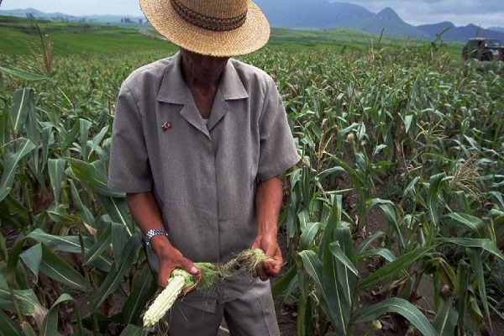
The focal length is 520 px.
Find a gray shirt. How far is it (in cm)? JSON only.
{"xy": [201, 154], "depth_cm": 141.2}
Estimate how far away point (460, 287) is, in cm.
167.3
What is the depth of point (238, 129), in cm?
144.2
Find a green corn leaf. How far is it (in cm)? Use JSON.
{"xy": [70, 246], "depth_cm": 172.5}
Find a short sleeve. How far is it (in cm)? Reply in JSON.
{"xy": [128, 148], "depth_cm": 142.1}
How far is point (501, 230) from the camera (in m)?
1.917
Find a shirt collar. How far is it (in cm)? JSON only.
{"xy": [181, 89], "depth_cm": 139.1}
